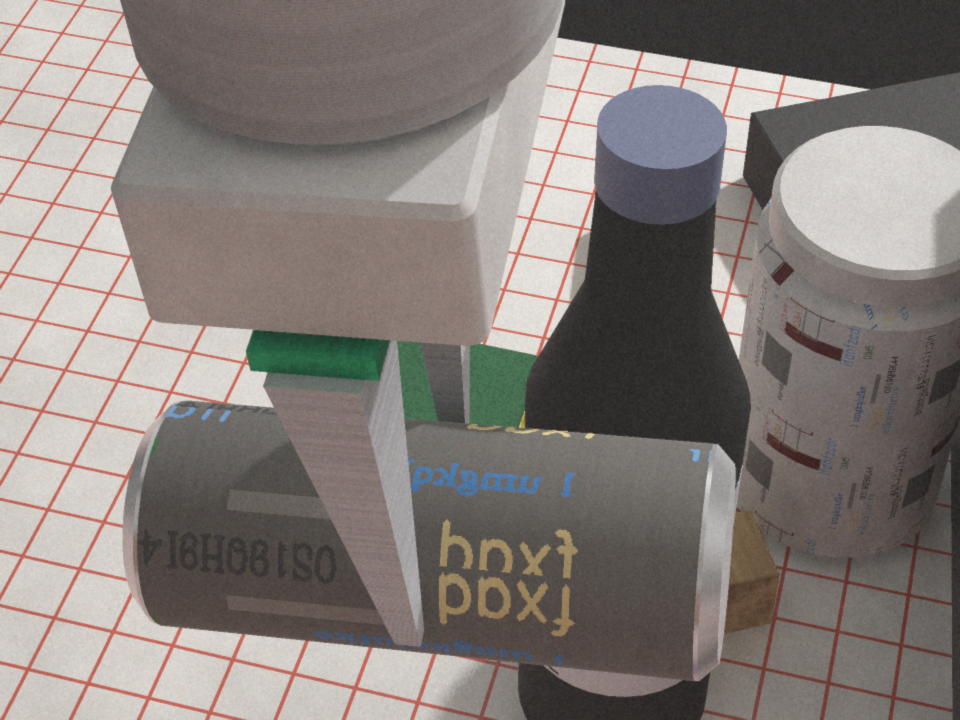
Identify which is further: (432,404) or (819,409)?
(432,404)

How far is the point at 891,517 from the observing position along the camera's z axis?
0.63 metres

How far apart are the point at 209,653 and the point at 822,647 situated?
19.8 cm

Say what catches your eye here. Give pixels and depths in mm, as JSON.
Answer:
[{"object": "can", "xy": [485, 537], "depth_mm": 415}]

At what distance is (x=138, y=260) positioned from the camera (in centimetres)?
31.7

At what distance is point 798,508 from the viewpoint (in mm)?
629

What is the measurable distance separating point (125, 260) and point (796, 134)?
264 millimetres

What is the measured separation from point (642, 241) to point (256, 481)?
0.350ft

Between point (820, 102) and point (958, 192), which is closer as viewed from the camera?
point (958, 192)

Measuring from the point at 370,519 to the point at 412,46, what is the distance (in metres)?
0.11

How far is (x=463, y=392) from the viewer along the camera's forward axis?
445 mm

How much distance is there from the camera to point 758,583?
0.61 meters

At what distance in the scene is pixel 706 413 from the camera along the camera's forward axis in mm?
489

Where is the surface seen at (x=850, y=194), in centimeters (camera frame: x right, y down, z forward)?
(11.0, -4.9, 57.3)

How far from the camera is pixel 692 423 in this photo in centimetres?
48.8

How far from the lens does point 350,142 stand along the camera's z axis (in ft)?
1.00

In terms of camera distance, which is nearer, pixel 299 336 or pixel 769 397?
pixel 299 336

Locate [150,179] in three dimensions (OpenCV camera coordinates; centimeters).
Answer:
(-5.2, -2.9, 30.6)
